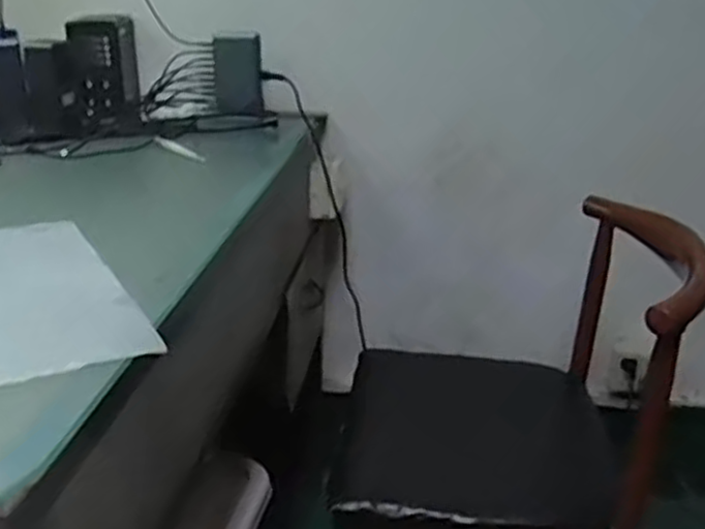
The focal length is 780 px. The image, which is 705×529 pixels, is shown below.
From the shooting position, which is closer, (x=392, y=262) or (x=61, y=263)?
(x=61, y=263)

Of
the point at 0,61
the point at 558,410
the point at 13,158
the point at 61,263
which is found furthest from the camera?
the point at 558,410

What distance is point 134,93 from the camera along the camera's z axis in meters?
1.221

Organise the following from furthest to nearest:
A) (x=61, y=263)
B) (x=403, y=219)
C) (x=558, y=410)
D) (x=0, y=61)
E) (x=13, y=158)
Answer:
(x=403, y=219), (x=558, y=410), (x=0, y=61), (x=13, y=158), (x=61, y=263)

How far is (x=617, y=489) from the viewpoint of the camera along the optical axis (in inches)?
47.10

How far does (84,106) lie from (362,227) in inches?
19.02

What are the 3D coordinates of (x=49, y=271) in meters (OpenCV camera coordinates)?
(-0.232, 0.005, 0.596)

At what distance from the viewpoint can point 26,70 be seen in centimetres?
106.7

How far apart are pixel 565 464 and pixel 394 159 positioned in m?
0.542

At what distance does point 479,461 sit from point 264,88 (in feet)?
2.154

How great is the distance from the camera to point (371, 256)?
4.465 ft

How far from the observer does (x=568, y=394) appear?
1.145 m

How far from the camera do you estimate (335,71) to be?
120.3cm

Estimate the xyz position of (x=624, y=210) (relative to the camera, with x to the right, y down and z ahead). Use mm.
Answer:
(352, -70, 1000)

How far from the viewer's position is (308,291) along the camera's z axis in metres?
1.124

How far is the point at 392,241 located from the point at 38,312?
2.772 ft

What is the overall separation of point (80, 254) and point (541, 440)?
2.631ft

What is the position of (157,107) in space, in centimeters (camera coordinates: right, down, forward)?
(-29.1, -23.4, 116.0)

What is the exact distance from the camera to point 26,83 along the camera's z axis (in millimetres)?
1071

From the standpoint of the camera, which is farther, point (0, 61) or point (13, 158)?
point (0, 61)

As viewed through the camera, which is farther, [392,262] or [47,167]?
[392,262]

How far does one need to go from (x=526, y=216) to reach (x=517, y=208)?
0.065ft

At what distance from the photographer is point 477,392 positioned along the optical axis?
117.5cm
